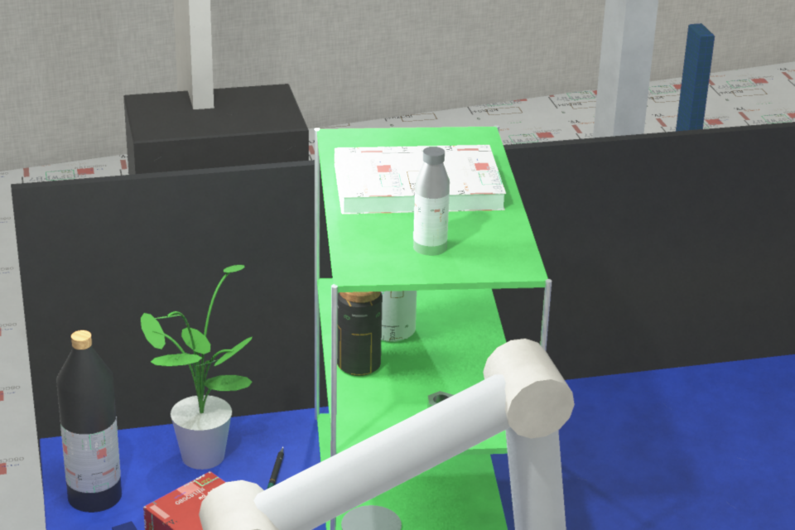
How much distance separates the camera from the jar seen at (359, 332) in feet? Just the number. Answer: 8.0
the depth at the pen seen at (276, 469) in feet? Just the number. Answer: 8.9
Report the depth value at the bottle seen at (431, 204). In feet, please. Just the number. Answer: 7.2
